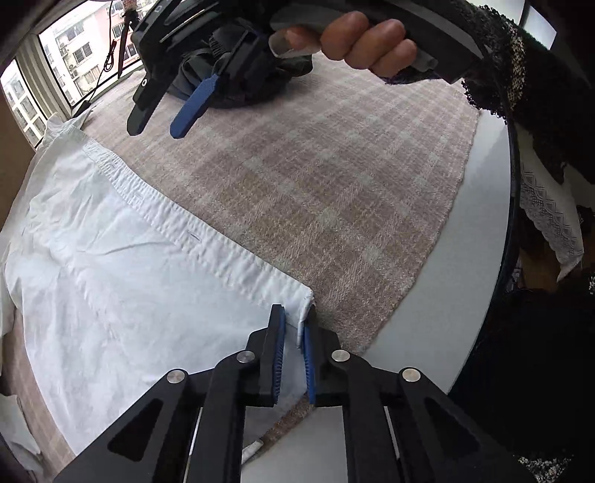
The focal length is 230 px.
> Depth to the checked pink cloth at (334, 193), please. (Unit: cm) Write numbers in words.
seventeen centimetres
> Depth to the spot at (212, 336), please. (Unit: cm) Write numbers in words.
thirteen centimetres
> Depth to the crumpled white cotton shirt at (123, 268), please. (Unit: cm) Write numbers in words.
fourteen centimetres
